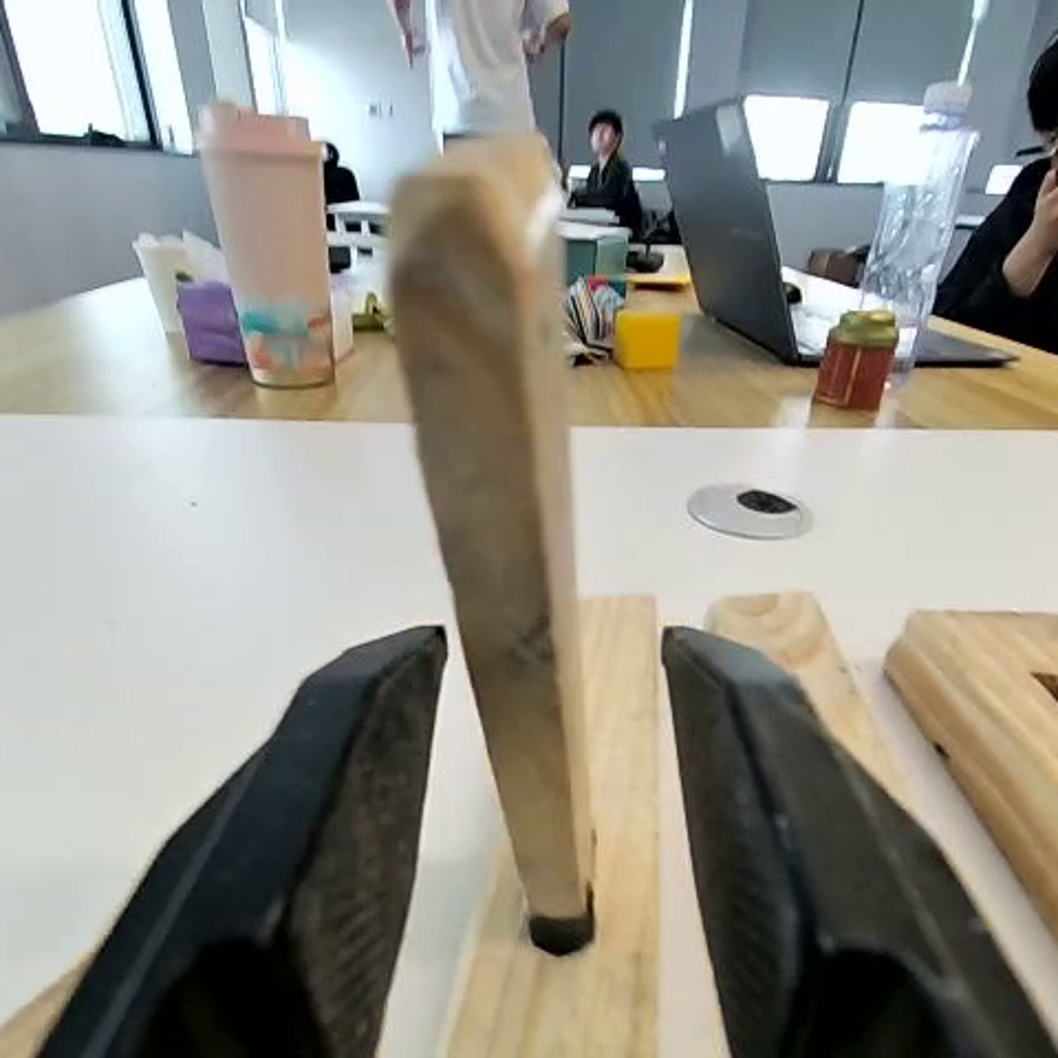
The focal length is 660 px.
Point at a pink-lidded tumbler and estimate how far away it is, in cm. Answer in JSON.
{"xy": [261, 155], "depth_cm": 44.7}
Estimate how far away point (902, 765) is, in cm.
18.6
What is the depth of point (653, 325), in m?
0.58
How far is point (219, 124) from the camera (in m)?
0.44
